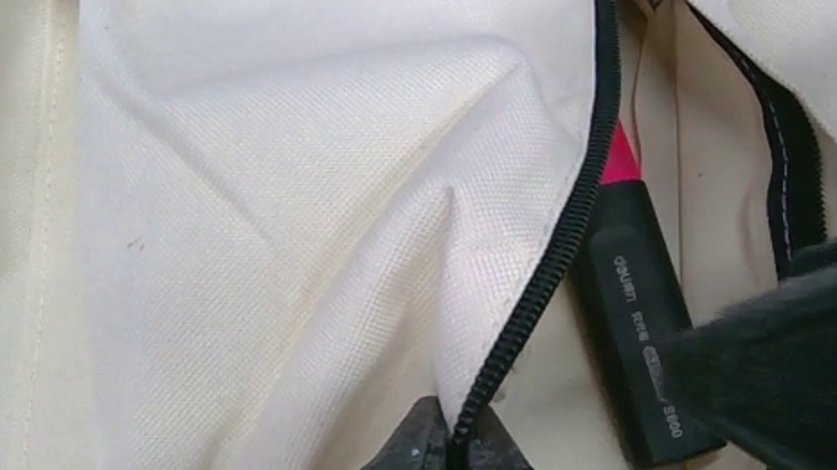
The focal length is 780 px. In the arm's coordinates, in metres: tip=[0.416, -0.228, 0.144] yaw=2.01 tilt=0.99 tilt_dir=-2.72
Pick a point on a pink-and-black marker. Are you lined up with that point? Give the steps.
Pink-and-black marker: at (625, 287)
Going straight down, the gripper lands at: (454, 418)
Offset right in the picture ≈ 0.044 m
Offset up in the picture ≈ 0.032 m
Picture right, in the arm's axes = (cos(yaw), sin(yaw)) = (cos(2.01), sin(2.01)) = (-0.425, 0.905)
Picture up, in the arm's axes = (-sin(yaw), cos(yaw)) = (-0.905, -0.425)
Move = offset right * picture right + offset up * picture up = 0.044 * (-0.425, 0.905) + 0.032 * (-0.905, -0.425) = (-0.048, 0.026) m
New position = tip + move = (0.416, -0.228) + (-0.048, 0.026) = (0.368, -0.202) m
Length of the move = sqrt((-0.048)^2 + 0.026^2) = 0.055 m
Lined up (within 0.02 m)? 0.055 >= 0.02, so no
